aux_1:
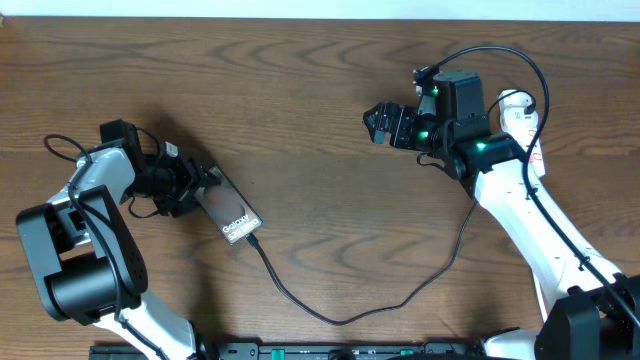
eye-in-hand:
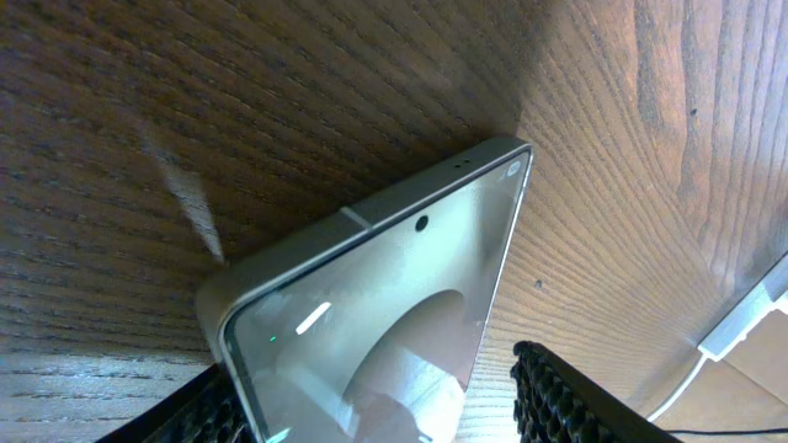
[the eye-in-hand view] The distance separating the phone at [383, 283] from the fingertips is 2.2 cm.
